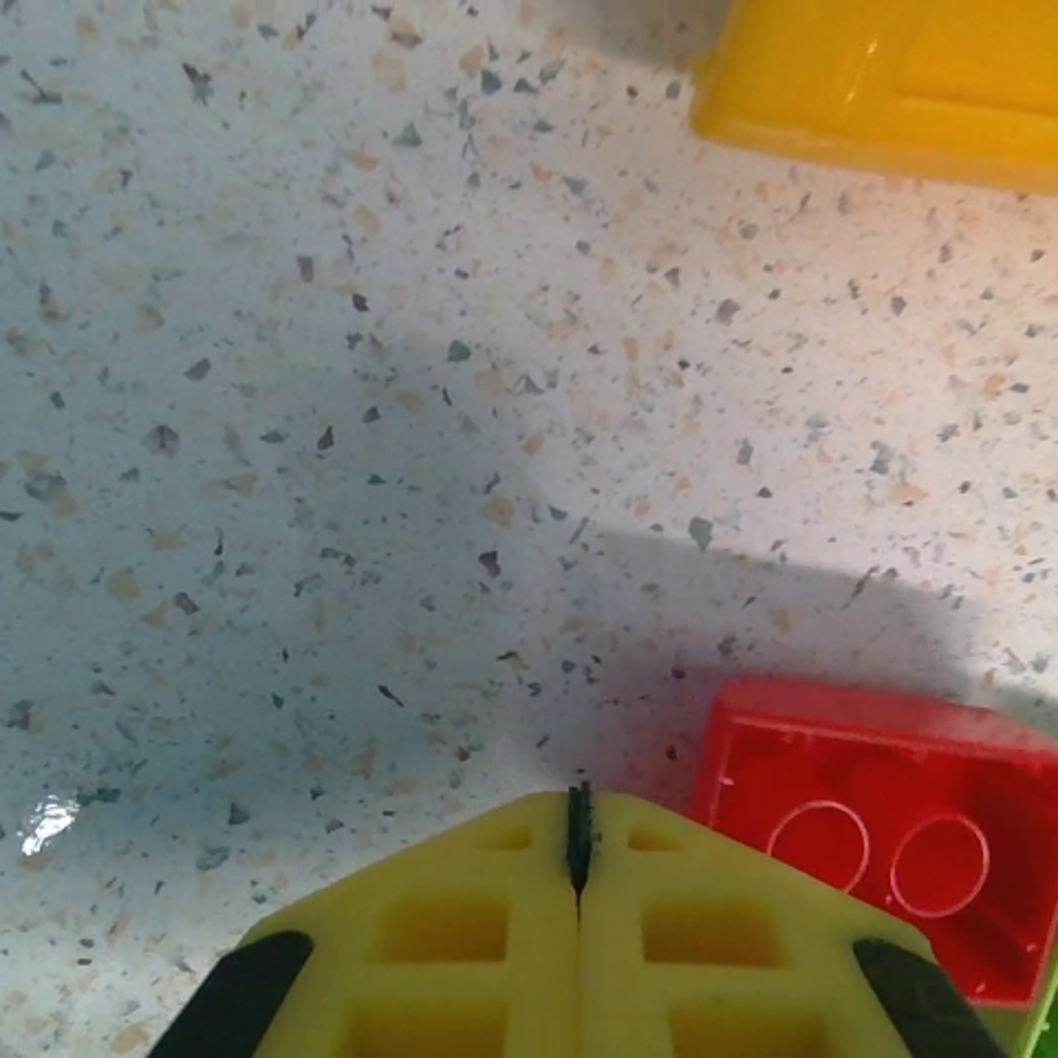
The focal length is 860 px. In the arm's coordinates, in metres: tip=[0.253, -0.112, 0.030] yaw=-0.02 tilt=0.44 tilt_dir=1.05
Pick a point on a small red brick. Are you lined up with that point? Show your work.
Small red brick: pixel (895, 856)
Where the gripper would land: (547, 775)
Gap right in the picture ≈ 0.037 m
Gap up in the picture ≈ -0.004 m
Picture right, in the arm's axes = (cos(yaw), sin(yaw)) = (cos(-0.02), sin(-0.02)) = (1.000, -0.020)
Picture up, in the arm's axes = (-sin(yaw), cos(yaw)) = (0.020, 1.000)
Move = gap right * picture right + gap up * picture up = 0.037 * (1.000, -0.020) + (-0.004) * (0.020, 1.000) = (0.037, -0.005) m
New position = tip + move = (0.253, -0.112) + (0.037, -0.005) = (0.290, -0.117) m
Distance to move = sqrt(0.037^2 + (-0.005)^2) = 0.037 m
Lined up (within 0.02 m)? 0.037 >= 0.02, so no
